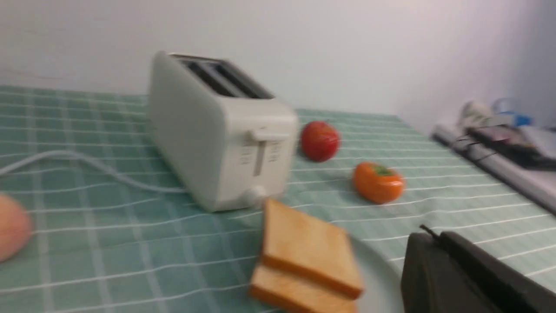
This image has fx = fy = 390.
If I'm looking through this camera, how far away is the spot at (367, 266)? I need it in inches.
approx. 21 in
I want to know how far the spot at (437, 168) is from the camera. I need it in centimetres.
approx. 96 cm
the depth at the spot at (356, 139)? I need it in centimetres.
approx. 96 cm
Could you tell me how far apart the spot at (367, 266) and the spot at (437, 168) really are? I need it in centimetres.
approx. 52 cm
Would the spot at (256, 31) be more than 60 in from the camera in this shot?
nope
